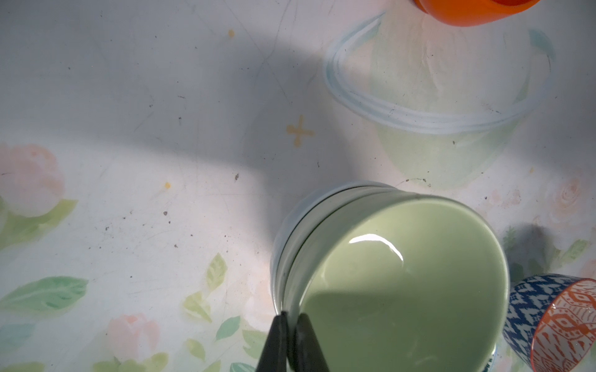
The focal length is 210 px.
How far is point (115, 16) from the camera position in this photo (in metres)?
0.14

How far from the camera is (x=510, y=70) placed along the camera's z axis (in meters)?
0.22

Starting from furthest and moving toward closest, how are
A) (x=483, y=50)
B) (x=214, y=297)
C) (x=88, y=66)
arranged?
(x=483, y=50) > (x=214, y=297) > (x=88, y=66)

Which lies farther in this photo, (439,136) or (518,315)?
(518,315)

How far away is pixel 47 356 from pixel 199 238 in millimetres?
142

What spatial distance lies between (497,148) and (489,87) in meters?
0.06

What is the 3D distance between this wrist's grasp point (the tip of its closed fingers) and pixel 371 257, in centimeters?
7.7

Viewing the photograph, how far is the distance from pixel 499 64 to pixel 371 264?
24.2 cm

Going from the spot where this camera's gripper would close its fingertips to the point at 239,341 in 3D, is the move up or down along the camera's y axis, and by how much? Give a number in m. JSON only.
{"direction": "down", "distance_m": 0.077}

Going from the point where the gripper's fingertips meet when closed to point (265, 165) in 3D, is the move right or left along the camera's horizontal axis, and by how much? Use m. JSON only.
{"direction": "left", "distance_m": 0.022}

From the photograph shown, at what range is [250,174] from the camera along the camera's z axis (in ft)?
0.57

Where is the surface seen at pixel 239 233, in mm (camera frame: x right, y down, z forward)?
(-45, 29, 181)

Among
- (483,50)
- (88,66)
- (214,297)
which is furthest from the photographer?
(483,50)

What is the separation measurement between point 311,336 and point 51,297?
0.20 m

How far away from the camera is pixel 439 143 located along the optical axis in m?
0.21

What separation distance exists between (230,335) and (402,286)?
0.16 m

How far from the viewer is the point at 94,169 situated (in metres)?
0.15

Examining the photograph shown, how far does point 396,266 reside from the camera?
0.472 feet

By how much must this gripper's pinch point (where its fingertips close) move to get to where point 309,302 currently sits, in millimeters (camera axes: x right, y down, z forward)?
(12, 15, 46)

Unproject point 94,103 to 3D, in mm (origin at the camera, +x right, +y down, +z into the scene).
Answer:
(-133, -60, 140)

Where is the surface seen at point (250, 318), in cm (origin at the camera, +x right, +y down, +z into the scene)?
(-3.9, 10.6, 19.7)

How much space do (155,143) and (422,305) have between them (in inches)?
8.25

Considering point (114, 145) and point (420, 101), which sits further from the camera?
point (420, 101)

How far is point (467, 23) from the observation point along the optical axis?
154 mm

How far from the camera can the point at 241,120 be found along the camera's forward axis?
6.45 inches

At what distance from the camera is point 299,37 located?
16.3cm

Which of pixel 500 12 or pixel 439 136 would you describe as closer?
pixel 500 12
